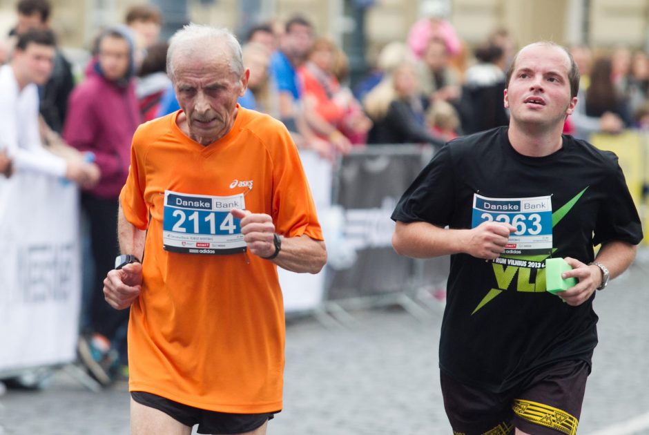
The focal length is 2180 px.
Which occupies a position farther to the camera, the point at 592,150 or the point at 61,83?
the point at 61,83

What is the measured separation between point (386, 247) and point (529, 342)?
40.4 ft

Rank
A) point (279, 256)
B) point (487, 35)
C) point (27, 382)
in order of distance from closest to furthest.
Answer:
point (279, 256) → point (27, 382) → point (487, 35)

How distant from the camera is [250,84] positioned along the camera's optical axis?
1622cm

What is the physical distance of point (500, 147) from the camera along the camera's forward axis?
7607 millimetres

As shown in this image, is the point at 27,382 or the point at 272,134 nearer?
the point at 272,134

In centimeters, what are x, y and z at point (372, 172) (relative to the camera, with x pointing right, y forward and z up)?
(42, 1914, 40)

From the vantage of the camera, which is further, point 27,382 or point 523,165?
point 27,382

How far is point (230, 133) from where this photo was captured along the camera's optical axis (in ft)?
23.6

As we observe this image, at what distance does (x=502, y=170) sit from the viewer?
24.6 feet

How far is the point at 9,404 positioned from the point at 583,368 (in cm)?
600

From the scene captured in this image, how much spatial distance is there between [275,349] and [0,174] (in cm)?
568

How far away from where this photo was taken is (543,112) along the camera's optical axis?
7304 millimetres

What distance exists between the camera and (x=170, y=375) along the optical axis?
721 centimetres

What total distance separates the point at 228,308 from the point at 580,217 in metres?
1.27

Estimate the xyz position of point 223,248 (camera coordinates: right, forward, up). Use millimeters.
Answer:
(-338, 7269, -103)

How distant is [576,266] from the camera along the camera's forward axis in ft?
23.6

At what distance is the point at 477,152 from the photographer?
763cm

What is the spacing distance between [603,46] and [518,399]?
49.2 meters

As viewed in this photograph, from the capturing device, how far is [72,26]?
181 feet

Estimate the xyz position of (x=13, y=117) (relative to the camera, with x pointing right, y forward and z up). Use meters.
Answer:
(-1.86, 12.99, 0.60)

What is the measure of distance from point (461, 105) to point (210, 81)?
15.9 m

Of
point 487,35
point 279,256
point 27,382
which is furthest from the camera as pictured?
point 487,35
